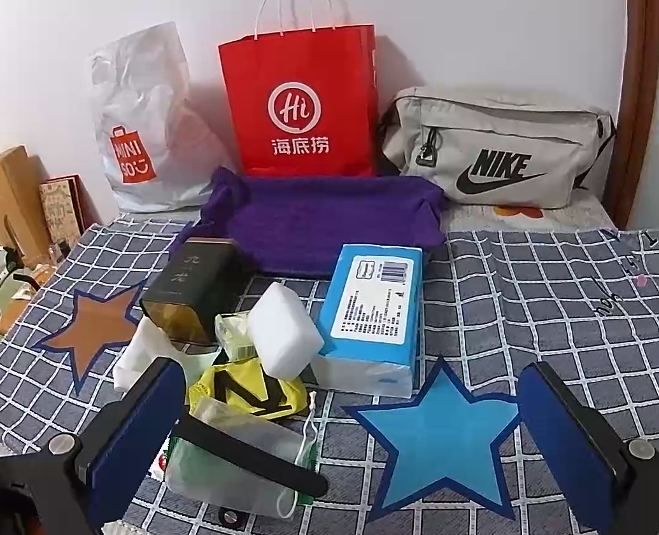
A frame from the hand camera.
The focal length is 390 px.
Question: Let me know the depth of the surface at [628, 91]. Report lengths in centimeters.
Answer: 51.5 cm.

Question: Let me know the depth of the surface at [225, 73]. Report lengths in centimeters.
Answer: 55.8 cm.

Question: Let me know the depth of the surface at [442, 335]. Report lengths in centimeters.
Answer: 39.3 cm.

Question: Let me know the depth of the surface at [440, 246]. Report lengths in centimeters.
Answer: 46.3 cm.

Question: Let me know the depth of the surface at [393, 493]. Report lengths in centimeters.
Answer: 26.8 cm.

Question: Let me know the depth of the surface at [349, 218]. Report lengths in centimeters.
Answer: 58.3 cm.

